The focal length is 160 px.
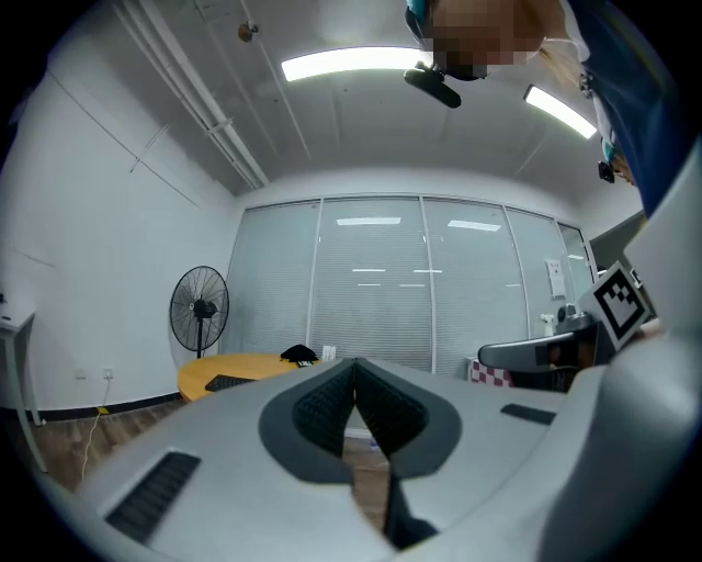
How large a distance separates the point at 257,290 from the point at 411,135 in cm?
293.7

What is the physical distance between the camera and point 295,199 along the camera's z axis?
1.765 meters

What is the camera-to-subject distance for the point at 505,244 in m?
1.432

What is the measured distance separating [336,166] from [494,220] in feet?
6.667

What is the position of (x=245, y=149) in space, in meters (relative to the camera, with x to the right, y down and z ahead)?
(-1.197, -1.454, 1.346)

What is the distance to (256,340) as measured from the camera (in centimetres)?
144.1

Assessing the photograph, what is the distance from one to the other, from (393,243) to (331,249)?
0.601 m

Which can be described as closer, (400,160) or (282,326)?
(282,326)

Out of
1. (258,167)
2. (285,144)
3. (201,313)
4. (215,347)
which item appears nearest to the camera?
(201,313)

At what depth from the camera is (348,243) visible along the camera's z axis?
1.593 metres

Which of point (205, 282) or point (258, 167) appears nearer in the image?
point (205, 282)

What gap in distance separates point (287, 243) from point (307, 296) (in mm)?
633

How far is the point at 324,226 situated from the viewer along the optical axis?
166.6 cm

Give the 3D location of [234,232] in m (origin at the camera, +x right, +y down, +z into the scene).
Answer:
(-1.487, -0.610, 1.760)

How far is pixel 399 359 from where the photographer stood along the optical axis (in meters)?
1.293

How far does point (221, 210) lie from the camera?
165.9 cm

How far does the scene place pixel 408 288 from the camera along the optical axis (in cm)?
143.4

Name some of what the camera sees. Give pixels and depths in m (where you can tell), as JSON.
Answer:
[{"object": "standing fan", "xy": [197, 312]}, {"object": "keyboard", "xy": [227, 382], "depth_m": 0.522}]
